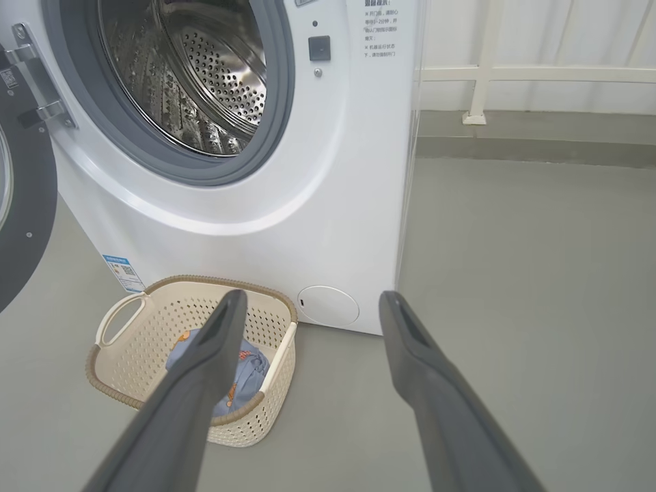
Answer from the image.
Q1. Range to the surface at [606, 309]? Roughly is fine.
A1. 64 centimetres.

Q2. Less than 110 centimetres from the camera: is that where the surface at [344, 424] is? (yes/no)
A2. Yes.

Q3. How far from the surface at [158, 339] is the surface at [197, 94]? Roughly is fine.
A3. 51 centimetres.

